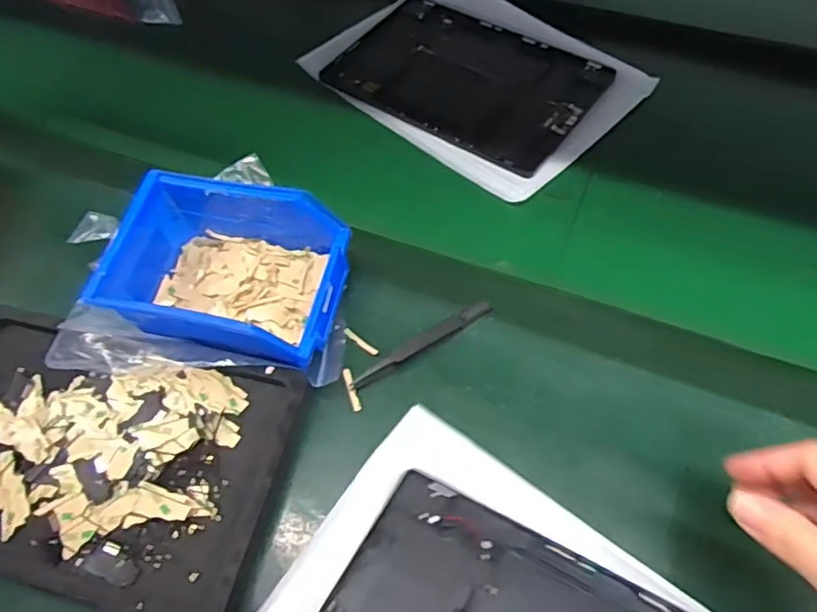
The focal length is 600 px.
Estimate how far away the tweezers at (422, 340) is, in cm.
40.1
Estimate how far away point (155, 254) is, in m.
0.376
